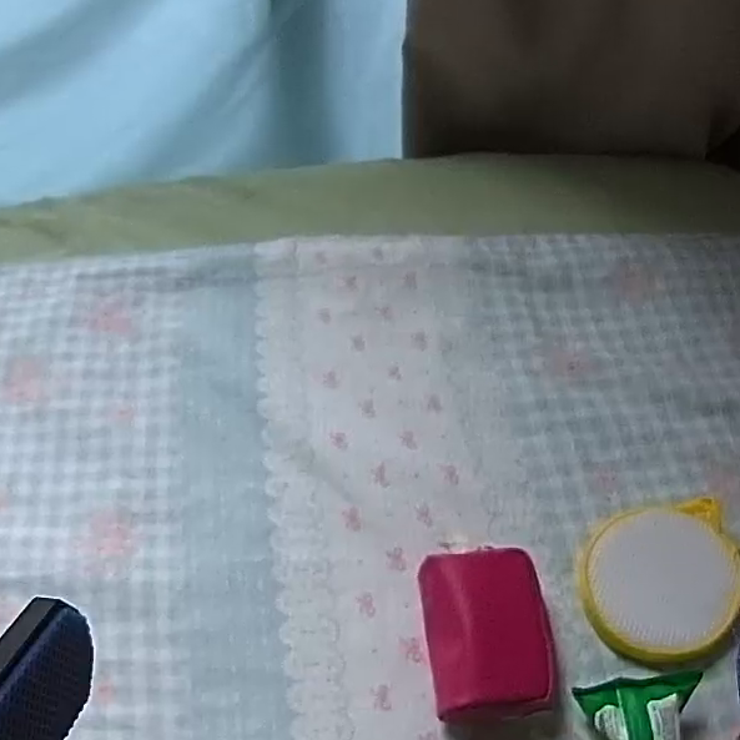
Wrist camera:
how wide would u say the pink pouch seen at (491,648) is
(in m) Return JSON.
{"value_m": 0.072}
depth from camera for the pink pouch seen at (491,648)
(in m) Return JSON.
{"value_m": 0.413}
